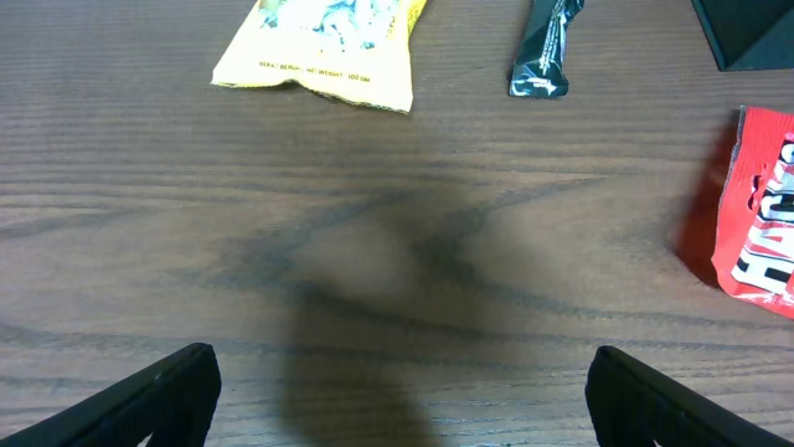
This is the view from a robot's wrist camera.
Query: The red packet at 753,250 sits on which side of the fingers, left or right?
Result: Right.
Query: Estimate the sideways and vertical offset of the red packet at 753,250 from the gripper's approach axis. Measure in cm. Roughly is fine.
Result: Right: 16 cm, down: 2 cm.
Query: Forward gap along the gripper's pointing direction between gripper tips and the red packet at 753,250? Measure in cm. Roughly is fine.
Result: About 9 cm.
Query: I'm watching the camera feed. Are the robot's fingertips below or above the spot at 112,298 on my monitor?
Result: Below.
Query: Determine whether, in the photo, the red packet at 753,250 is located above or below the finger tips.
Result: Above.
